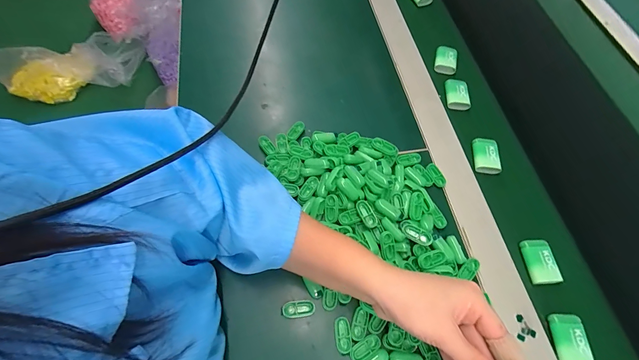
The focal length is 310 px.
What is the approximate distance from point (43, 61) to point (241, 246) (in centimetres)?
154.3

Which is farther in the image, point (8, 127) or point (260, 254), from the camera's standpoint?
point (260, 254)

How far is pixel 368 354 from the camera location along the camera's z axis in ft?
1.046

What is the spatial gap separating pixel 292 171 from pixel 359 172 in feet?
0.279

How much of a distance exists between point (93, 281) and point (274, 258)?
14.6 centimetres

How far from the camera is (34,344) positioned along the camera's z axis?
6.22 inches

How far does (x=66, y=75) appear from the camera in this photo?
1.334 meters

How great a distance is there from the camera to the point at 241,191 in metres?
0.308

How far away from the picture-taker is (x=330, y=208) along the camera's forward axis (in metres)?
0.382

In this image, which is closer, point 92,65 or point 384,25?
point 384,25

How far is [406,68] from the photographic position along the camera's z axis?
59.6cm

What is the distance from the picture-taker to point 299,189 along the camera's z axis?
1.275 ft

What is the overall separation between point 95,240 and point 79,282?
24mm

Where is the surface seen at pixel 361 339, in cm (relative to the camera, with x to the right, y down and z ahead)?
(4.4, 16.6, 32.5)

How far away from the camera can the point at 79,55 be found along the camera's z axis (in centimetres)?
137.9

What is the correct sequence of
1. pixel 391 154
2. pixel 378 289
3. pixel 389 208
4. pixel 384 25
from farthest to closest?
pixel 384 25 > pixel 391 154 > pixel 389 208 > pixel 378 289

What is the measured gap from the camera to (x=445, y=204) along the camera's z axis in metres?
0.415

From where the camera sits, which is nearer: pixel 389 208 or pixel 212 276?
pixel 212 276

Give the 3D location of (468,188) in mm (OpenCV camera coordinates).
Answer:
(342, 19, 723)

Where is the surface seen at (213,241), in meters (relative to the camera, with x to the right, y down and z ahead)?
(-0.101, 0.059, 0.302)

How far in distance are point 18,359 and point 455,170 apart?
0.721 m

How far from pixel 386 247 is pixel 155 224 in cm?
23.6

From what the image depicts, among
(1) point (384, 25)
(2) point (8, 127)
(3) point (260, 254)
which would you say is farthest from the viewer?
(1) point (384, 25)
